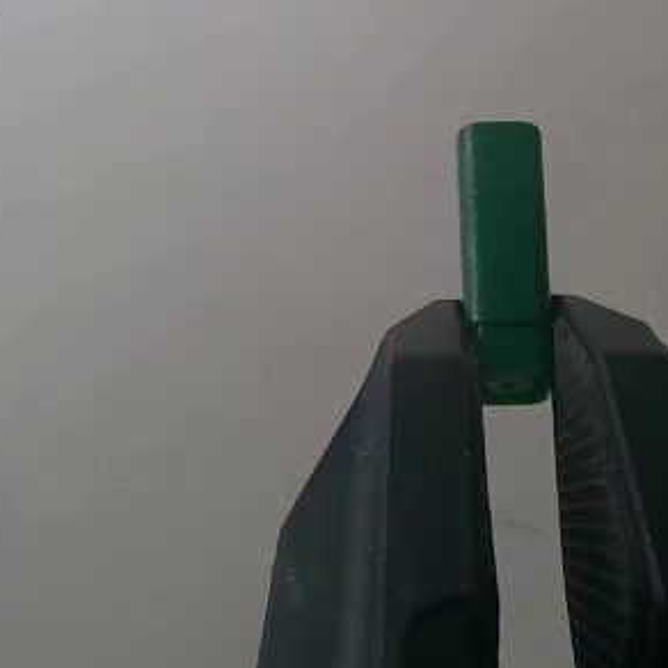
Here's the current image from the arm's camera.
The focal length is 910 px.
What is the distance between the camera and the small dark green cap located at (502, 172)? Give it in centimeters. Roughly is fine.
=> About 10cm.
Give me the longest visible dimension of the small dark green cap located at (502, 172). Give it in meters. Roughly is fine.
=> About 0.03m.
